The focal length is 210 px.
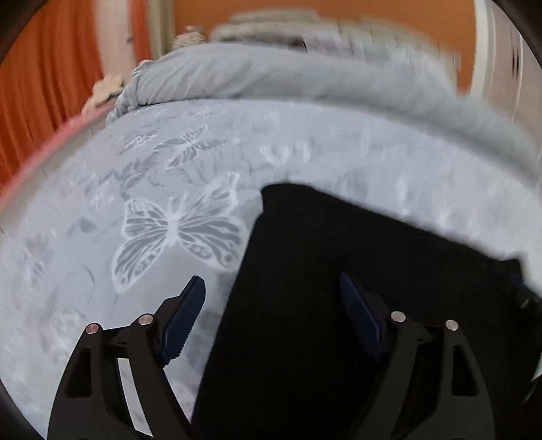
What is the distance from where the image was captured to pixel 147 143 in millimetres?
336

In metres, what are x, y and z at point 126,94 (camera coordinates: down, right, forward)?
(-0.487, -0.556, 0.558)

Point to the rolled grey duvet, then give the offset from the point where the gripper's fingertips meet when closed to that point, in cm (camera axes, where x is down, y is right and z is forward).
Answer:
(305, 84), offset (-39.5, 9.4, 33.8)

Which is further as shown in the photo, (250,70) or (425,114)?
(250,70)

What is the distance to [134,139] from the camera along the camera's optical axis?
0.367 meters

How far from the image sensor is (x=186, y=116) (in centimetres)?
43.4

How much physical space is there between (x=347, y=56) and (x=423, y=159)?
0.786 m

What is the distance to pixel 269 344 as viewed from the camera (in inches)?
3.93

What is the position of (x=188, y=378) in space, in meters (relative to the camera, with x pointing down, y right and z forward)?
(0.098, -0.050, 0.095)

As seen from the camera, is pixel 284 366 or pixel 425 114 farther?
pixel 425 114

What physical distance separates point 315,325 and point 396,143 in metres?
0.348

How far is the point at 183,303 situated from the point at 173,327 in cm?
1.6

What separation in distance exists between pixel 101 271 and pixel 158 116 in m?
0.481

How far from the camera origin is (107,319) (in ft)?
0.381

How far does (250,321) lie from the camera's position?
0.362 feet

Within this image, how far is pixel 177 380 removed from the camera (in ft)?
0.306

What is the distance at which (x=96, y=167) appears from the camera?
0.297 meters

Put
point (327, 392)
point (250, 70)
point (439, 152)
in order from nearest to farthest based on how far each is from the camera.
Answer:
point (327, 392) < point (439, 152) < point (250, 70)

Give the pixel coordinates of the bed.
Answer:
[84,270]
